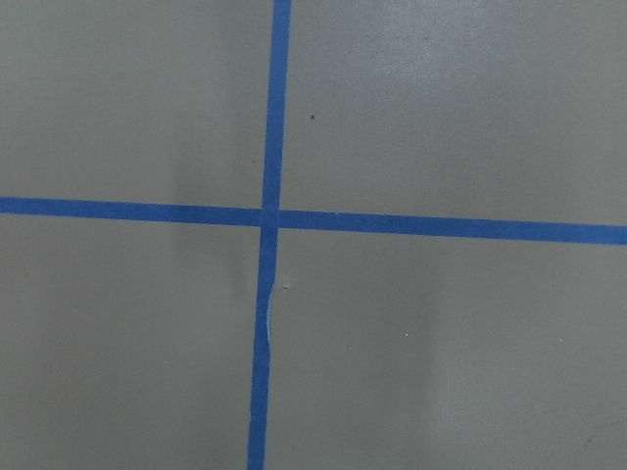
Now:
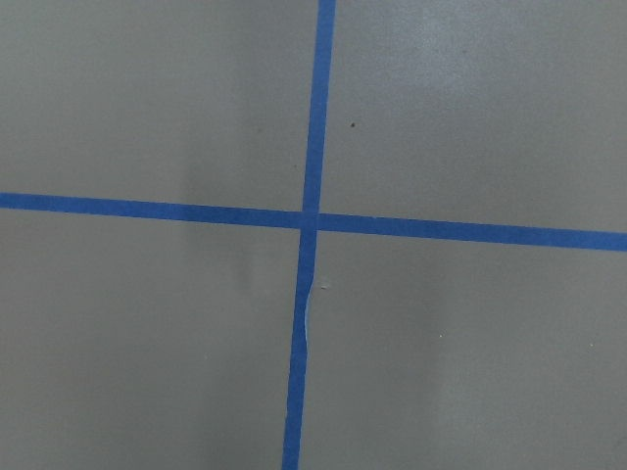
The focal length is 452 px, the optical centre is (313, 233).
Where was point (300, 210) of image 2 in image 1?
[259, 206]
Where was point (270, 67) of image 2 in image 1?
[226, 57]
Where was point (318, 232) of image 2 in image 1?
[279, 229]
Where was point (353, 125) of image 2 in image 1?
[312, 118]
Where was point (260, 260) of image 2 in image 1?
[219, 260]
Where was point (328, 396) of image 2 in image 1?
[293, 398]
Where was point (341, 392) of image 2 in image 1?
[306, 394]
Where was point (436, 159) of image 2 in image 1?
[399, 151]
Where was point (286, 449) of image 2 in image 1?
[251, 455]
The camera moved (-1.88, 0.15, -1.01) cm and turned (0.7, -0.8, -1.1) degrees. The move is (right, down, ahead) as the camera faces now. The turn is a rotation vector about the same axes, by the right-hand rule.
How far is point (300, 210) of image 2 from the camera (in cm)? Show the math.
In image 1: (259, 206)
Lens distortion: small
Corrected for the turn = (259, 206) rotated by (-0.7, 0.8, 1.1) degrees = (266, 211)
Parallax in x = 266 - 300 = -34 px
Pixels from centre = 266 - 313 = -47 px
Depth = (focal length * move right - pixels from centre * move ahead) / parallax = (452 * (-1.88) - (-47) * (-1.01)) / (-34) = (-849.76 - 47.47) / (-34) = -897.23 / (-34) = 26.4 cm
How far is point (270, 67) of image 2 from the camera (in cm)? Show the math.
In image 1: (226, 57)
Lens distortion: small
Corrected for the turn = (226, 57) rotated by (-0.7, 0.8, 1.1) degrees = (236, 62)
Parallax in x = 236 - 270 = -34 px
Pixels from centre = 236 - 313 = -77 px
Depth = (focal length * move right - pixels from centre * move ahead) / parallax = (452 * (-1.88) - (-77) * (-1.01)) / (-34) = (-849.76 - 77.77) / (-34) = -927.53 / (-34) = 27.3 cm
